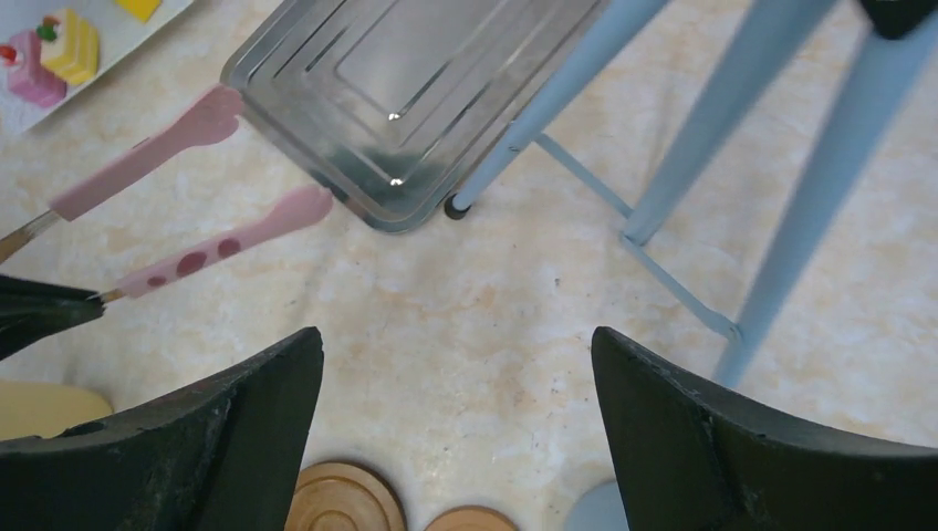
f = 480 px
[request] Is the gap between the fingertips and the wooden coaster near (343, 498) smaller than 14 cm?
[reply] no
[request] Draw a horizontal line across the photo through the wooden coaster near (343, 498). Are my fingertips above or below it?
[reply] above
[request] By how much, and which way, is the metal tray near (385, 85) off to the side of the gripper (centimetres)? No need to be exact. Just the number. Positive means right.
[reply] -7
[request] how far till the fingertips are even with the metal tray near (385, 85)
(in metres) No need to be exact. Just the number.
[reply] 0.33
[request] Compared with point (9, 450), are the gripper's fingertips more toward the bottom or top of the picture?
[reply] top
